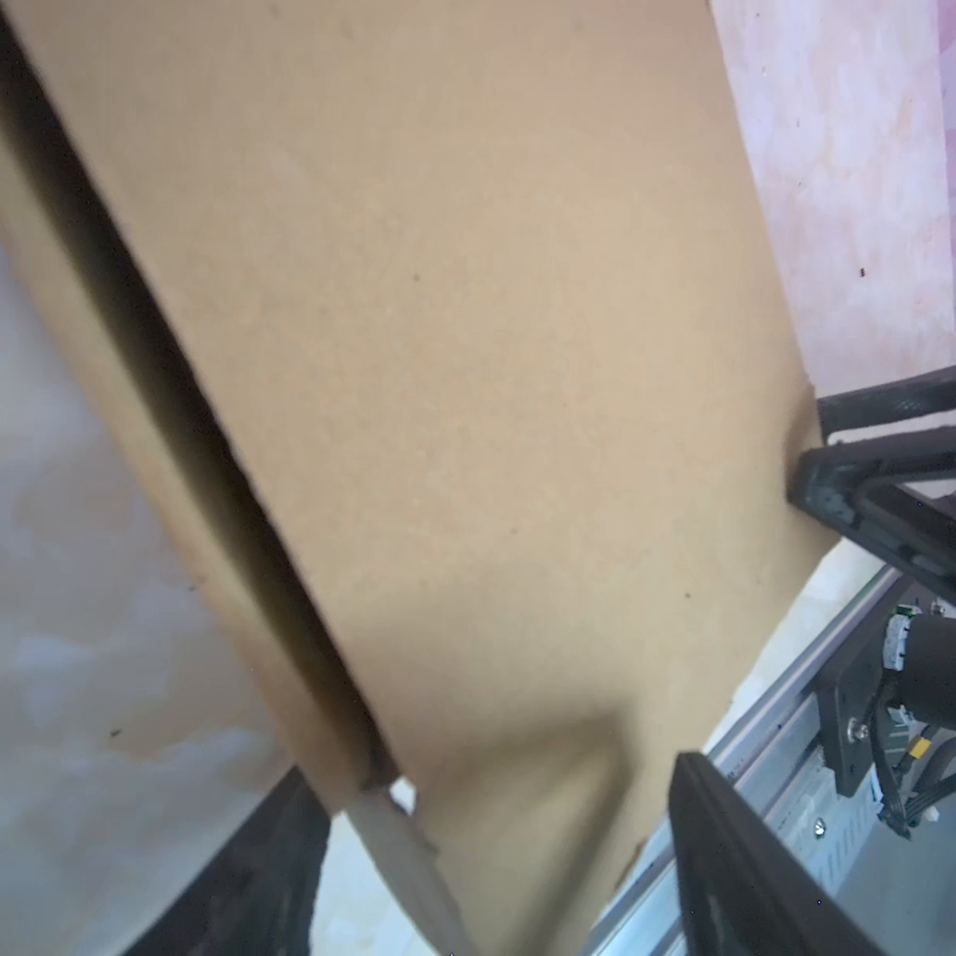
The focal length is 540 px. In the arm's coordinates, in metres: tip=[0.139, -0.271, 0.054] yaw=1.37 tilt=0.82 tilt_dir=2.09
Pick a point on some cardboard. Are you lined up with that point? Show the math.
Cardboard: pixel (431, 204)
Spot straight below the gripper: (494, 787)
Error right in the image: about -0.021 m
Error up in the image: about 0.084 m
Image right, in the arm's axes = (cos(yaw), sin(yaw)) = (cos(1.37), sin(1.37)) = (0.199, 0.980)
Image up, in the arm's axes = (-sin(yaw), cos(yaw)) = (-0.980, 0.199)
Move = error right * image right + error up * image up = -0.021 * (0.199, 0.980) + 0.084 * (-0.980, 0.199) = (-0.086, -0.004) m
Target = tip + move = (0.139, -0.271) + (-0.086, -0.004) = (0.053, -0.275) m
Distance to move = sqrt((-0.086)^2 + (-0.004)^2) = 0.086 m
Lined up (within 0.02 m)? 0.086 >= 0.02, so no
